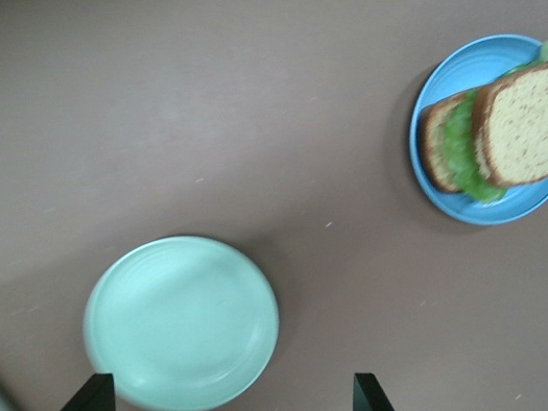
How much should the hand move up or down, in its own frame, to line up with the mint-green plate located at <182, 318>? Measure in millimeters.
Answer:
down by 61 millimeters
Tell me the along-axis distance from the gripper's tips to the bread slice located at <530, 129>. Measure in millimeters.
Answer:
237 millimeters
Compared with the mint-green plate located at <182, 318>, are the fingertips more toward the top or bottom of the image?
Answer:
bottom
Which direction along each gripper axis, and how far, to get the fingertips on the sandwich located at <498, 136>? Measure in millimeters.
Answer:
right by 231 millimeters; up by 130 millimeters; forward by 223 millimeters
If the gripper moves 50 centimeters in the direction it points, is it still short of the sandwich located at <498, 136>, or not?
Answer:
no
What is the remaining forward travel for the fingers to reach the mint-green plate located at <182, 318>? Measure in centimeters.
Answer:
27.7 centimeters
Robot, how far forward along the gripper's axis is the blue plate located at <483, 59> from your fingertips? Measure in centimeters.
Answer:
29.1 centimeters
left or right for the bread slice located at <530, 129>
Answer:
right
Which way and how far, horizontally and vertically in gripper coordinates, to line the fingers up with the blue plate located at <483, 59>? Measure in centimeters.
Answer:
right by 25.1 centimeters; up by 22.1 centimeters
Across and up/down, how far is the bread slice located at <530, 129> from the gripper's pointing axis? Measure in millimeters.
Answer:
right by 271 millimeters; up by 138 millimeters
